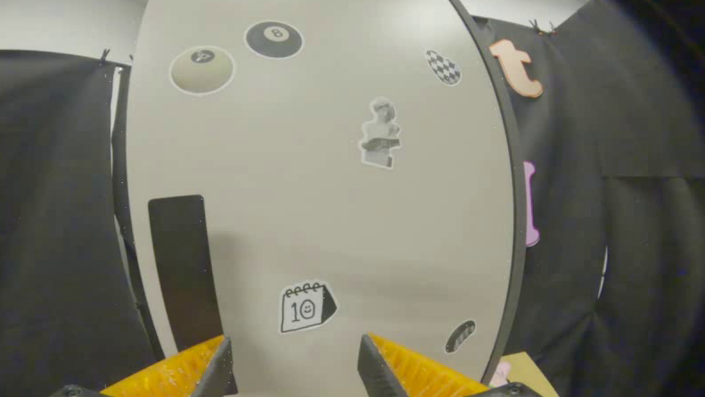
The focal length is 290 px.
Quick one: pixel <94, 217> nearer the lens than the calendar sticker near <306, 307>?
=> no
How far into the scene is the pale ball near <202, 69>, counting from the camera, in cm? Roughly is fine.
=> From the viewpoint of this photo, the pale ball near <202, 69> is 17 centimeters away.
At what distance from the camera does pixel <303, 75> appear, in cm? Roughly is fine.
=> Seen from the camera, pixel <303, 75> lies at a depth of 20 centimeters.
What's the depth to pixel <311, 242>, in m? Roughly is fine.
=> From the lens, pixel <311, 242> is about 0.20 meters away.
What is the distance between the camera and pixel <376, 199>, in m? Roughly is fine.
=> The camera sees pixel <376, 199> at a depth of 0.22 meters.
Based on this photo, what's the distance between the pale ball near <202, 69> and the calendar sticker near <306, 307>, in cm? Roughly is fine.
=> The estimated distance from the calendar sticker near <306, 307> to the pale ball near <202, 69> is 22 centimeters.
